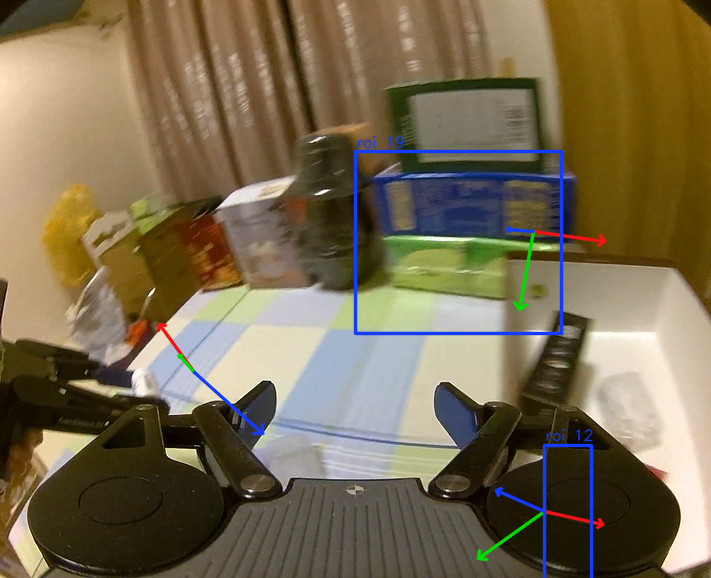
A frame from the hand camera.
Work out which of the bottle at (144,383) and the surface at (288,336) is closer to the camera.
The bottle at (144,383) sits closer.
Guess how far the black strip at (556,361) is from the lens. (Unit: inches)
9.8 inches, roughly.
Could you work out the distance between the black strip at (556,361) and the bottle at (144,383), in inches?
14.2 inches or so.
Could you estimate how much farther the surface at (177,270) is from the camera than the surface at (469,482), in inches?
It's 45.8 inches farther away.
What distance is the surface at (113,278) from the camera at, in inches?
42.2 inches.
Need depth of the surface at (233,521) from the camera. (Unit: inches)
Looks like 1.8 inches.
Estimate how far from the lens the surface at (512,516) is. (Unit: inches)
Estimated at 1.8 inches.
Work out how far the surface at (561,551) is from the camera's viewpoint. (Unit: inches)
Approximately 1.4 inches.
